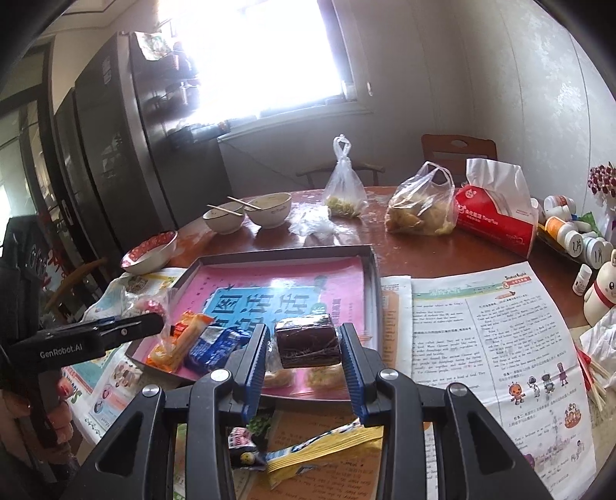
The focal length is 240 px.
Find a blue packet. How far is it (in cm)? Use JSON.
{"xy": [216, 342], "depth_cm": 23.6}
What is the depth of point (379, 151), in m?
1.135
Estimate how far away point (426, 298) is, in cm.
27.6
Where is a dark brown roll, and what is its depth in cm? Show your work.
Position in the image: (307, 340)
Edges: (277, 346), (337, 337)
Span in pixels = sqrt((337 - 277)**2 + (346 - 337)**2) = 61 px
True span ~ 2.8 cm
Distance from the camera = focal length * true span / span in pixels = 240 * 2.8 / 61 = 11.0 cm
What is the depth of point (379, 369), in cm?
7.9
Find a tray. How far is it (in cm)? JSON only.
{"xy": [349, 268], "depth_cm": 32.8}
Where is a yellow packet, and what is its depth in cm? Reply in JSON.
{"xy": [349, 441], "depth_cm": 12.9}
